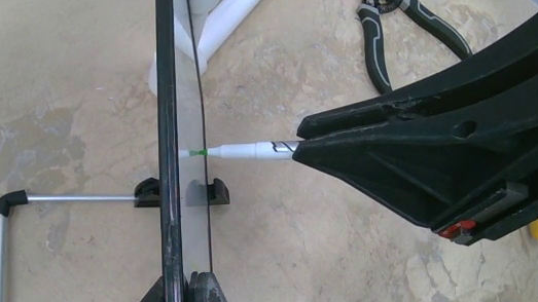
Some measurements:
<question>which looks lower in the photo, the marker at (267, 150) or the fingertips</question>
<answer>The fingertips are lower in the photo.</answer>
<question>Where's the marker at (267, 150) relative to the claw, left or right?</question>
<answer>I'm going with right.</answer>
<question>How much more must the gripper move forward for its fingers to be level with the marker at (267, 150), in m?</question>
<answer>Around 0.102m forward.</answer>
